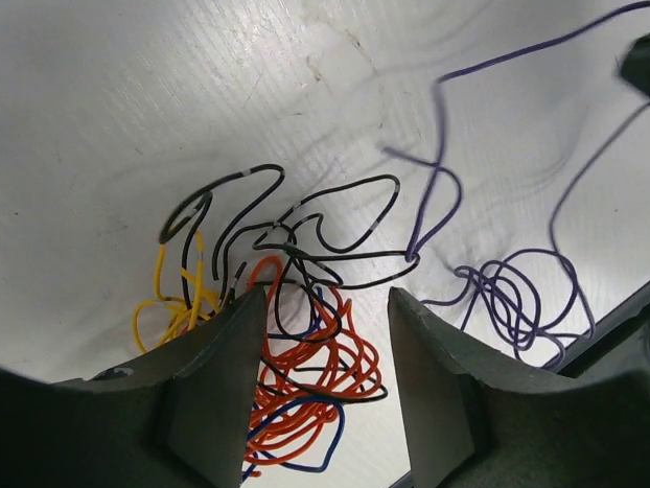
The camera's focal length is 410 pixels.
For this image, is the surface at column 373, row 10 less than 0.3 m away from the camera?
[A] No [B] Yes
Answer: B
For this image, is the surface at column 404, row 12 less than 0.09 m away from the camera?
[A] Yes [B] No
Answer: B
For this image, is the surface at column 17, row 233 less than 0.27 m away from the camera?
[A] No [B] Yes
Answer: B
For this image, is the surface at column 239, row 46 less than 0.07 m away from the camera?
[A] No [B] Yes
Answer: A
For this image, is the surface at column 54, row 258 less than 0.062 m away from the camera?
[A] No [B] Yes
Answer: A
For this image, is the surface at column 521, row 329 less than 0.5 m away from the camera?
[A] No [B] Yes
Answer: B
For this image, determine the depth of the surface at column 268, row 219.
[A] 0.244 m [B] 0.141 m
Answer: B
